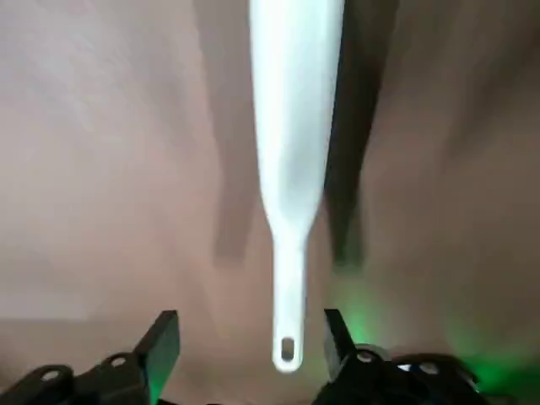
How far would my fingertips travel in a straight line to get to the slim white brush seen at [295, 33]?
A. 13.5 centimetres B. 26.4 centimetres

A. 13.5 centimetres

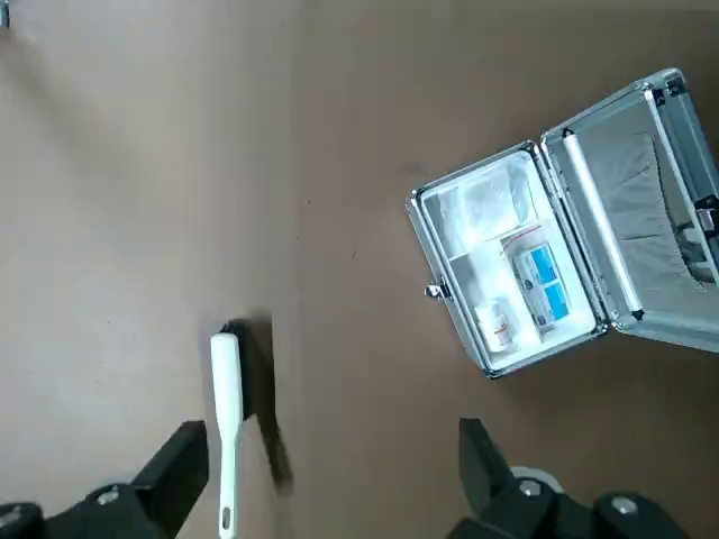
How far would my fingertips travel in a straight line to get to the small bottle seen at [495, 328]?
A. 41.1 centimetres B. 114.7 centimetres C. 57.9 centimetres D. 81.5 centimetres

A. 41.1 centimetres

